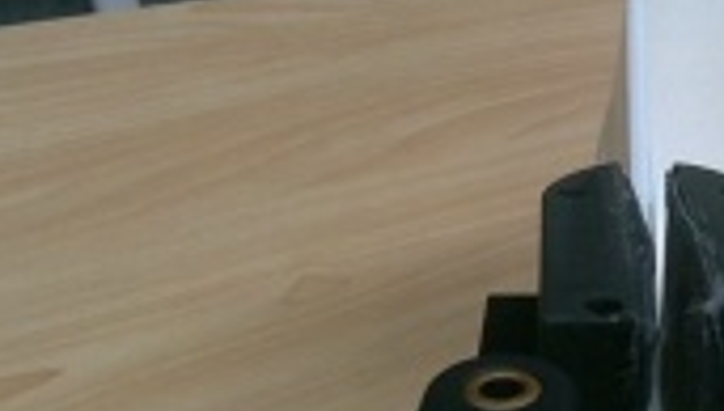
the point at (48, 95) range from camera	38.0 cm
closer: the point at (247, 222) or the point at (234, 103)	The point at (247, 222)
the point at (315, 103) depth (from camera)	37.4 cm
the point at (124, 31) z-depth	41.4 cm
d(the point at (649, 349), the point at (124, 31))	36.8 cm
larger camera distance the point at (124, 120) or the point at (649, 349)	The point at (124, 120)
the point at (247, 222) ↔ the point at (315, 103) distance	7.3 cm
